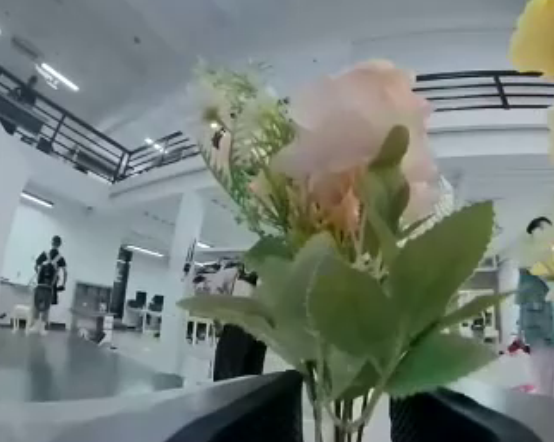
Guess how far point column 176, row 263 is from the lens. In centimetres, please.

Its depth is about 305.7 centimetres.

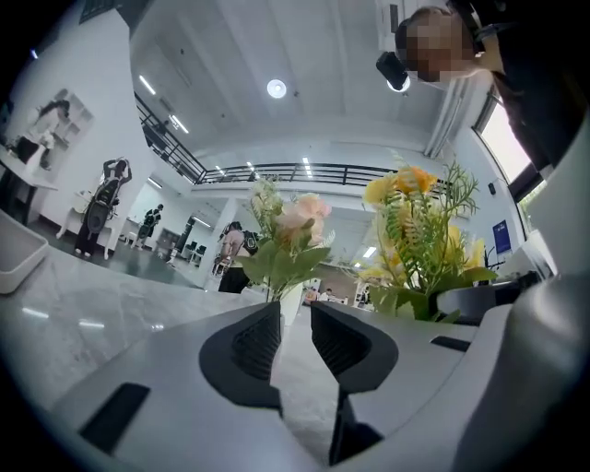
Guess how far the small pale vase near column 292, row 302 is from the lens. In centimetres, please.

Its depth is about 44.8 centimetres.

